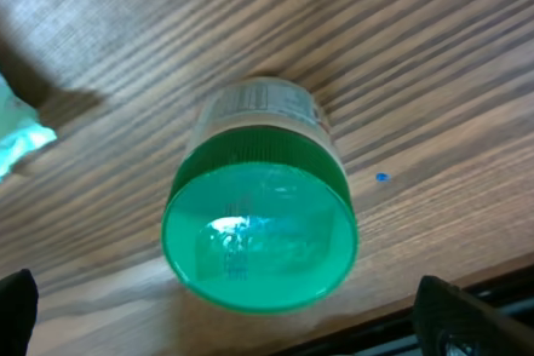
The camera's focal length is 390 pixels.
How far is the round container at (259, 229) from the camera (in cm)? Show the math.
True span ≈ 6.1 cm
Opposite edges: (164, 218), (346, 177)
Apparent span = sqrt((346 - 164)^2 + (218 - 177)^2) = 187 px
Depth = focal length * true span / apparent span = 390 * 6.1 / 187 = 12.7 cm
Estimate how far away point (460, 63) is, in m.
0.18
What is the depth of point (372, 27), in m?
0.17
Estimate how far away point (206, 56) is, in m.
0.19
